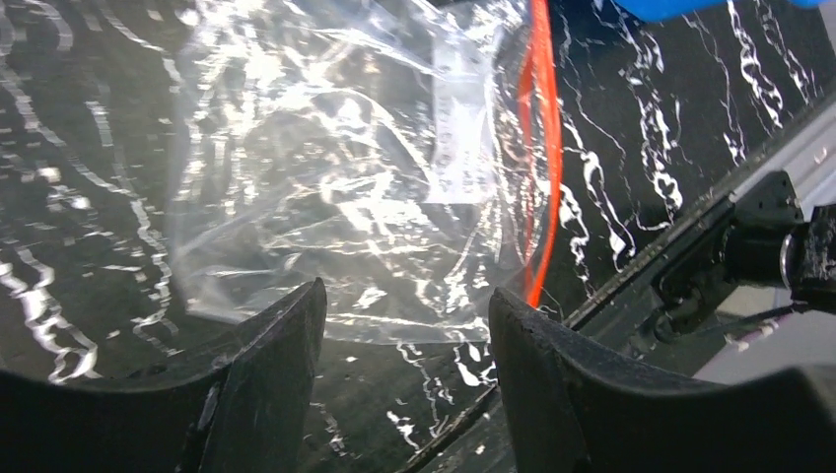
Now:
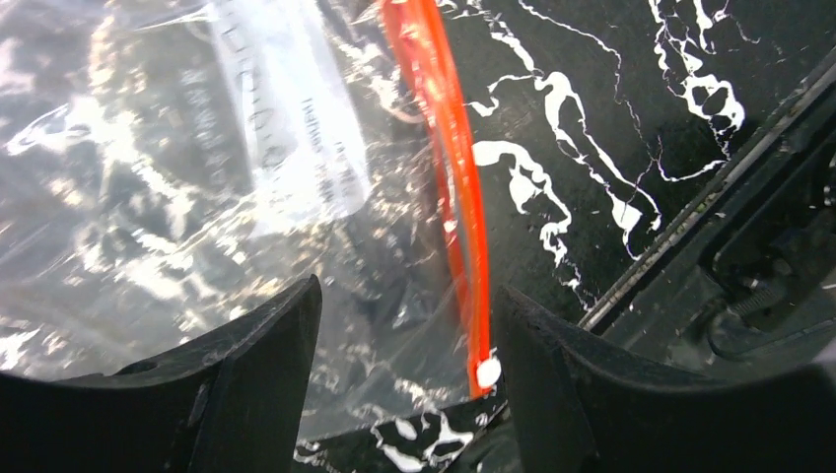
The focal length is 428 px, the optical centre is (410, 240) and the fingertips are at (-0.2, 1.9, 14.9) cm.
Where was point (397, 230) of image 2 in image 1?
[498, 220]
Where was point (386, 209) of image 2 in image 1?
[495, 207]
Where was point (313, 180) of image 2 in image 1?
[461, 179]
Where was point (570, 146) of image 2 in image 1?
[593, 195]
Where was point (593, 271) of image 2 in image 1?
[596, 272]
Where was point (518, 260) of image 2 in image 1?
[556, 256]
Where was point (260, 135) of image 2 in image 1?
[441, 146]
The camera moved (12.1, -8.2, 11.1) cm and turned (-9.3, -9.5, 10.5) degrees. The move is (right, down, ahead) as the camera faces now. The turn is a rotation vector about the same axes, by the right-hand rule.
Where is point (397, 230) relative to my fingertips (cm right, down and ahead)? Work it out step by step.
In image 1: (498, 220)
Lens distortion: small
With the camera's turn undone = (498, 220) rotated by (9.3, 9.5, -10.5) degrees = (566, 123)
Disparity in x = 566 - 397 = 169 px
Pixels from centre = 566 - 410 = 156 px
Depth = (focal length * move right - pixels from centre * move ahead) / disparity = (428 * 12.1 - 156 * 11.1) / 169 = (5178.8 - 1731.6) / 169 = 3447.2 / 169 = 20.4 cm
Right of the camera = (x - centre x) * depth / focal length = (397 - 410) * 20.4 / 428 = -0.6 cm
Down from the camera = (y - centre y) * depth / focal length = (230 - 240) * 20.4 / 428 = -0.5 cm
From the fingertips = (right, down, depth) - fingertips = (-0.6, -0.5, 20.4) - (-0.2, 1.9, 14.9) = (-0.4, -2.4, 5.5) cm
Would the fingertips close on that exact spot? no
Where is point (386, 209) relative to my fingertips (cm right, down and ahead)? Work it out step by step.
In image 1: (495, 207)
Lens distortion: small
With the camera's turn undone = (495, 207) rotated by (9.3, 9.5, -10.5) degrees = (561, 109)
Disparity in x = 561 - 386 = 175 px
Pixels from centre = 561 - 410 = 151 px
Depth = (focal length * move right - pixels from centre * move ahead) / disparity = (428 * 12.1 - 151 * 11.1) / 175 = (5178.8 - 1676.1) / 175 = 3502.7 / 175 = 20.0 cm
Right of the camera = (x - centre x) * depth / focal length = (386 - 410) * 20.0 / 428 = -1.1 cm
Down from the camera = (y - centre y) * depth / focal length = (209 - 240) * 20.0 / 428 = -1.4 cm
From the fingertips = (right, down, depth) - fingertips = (-1.1, -1.4, 20.0) - (-0.2, 1.9, 14.9) = (-0.9, -3.3, 5.1) cm
Would the fingertips close on that exact spot? no
